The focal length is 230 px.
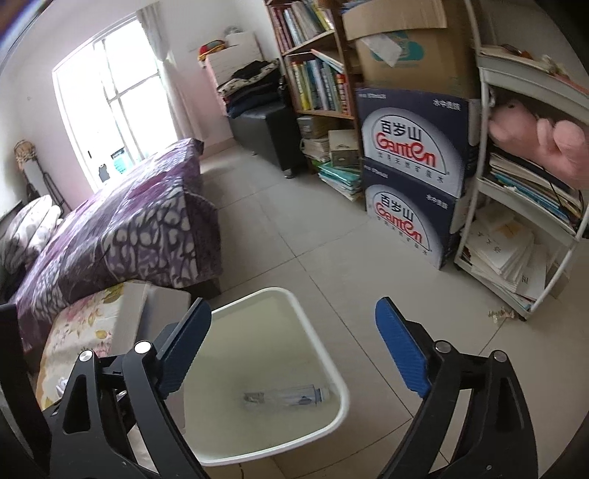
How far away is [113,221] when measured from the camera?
538 mm

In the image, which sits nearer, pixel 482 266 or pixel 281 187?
pixel 482 266

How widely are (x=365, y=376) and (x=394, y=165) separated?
21.89 inches

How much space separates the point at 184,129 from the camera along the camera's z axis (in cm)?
192.8

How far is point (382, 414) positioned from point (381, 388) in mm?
61

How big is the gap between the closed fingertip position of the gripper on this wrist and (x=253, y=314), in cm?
23.6

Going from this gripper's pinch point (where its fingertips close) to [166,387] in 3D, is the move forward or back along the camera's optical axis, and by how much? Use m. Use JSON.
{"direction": "back", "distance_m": 0.071}

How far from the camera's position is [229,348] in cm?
35.9

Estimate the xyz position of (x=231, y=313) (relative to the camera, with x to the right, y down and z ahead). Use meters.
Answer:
(-0.097, 0.112, 0.328)

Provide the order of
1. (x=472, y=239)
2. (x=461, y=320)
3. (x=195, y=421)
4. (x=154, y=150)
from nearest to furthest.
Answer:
1. (x=195, y=421)
2. (x=461, y=320)
3. (x=472, y=239)
4. (x=154, y=150)

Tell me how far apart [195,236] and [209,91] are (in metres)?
2.145

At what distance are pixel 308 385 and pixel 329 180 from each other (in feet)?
2.544

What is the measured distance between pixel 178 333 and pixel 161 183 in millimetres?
718

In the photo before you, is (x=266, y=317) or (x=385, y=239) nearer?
(x=266, y=317)

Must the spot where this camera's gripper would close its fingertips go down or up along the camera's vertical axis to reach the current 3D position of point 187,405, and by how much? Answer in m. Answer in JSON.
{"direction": "down", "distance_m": 0.203}

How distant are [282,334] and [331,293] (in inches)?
10.80

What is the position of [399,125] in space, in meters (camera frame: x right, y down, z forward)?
(0.269, -0.295, 0.482)

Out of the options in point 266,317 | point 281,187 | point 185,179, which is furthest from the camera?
point 281,187

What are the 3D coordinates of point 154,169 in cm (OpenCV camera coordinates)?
(-66.2, -33.4, 88.3)

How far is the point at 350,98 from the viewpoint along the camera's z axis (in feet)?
1.953

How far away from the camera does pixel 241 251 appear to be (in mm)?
856

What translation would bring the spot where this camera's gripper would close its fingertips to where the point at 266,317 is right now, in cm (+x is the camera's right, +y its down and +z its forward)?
(-4.6, 8.7, 22.1)

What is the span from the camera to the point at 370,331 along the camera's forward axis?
1.655 feet

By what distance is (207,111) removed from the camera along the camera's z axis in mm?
1995

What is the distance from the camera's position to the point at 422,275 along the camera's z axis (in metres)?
0.579

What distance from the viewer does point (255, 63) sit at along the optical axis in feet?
4.772
